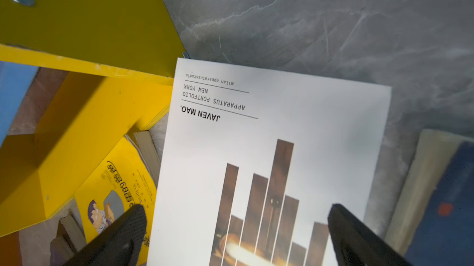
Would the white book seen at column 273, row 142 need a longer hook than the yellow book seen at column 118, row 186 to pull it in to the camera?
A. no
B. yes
A. no
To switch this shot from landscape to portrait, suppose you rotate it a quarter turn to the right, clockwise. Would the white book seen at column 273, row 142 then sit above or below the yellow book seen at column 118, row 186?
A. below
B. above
A. below
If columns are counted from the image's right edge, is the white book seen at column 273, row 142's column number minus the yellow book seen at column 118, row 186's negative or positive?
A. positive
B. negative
B. negative
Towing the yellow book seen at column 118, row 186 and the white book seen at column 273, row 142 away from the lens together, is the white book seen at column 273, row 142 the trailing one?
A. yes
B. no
A. yes
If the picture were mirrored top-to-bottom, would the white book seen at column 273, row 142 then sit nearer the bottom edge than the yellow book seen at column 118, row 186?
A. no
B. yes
B. yes
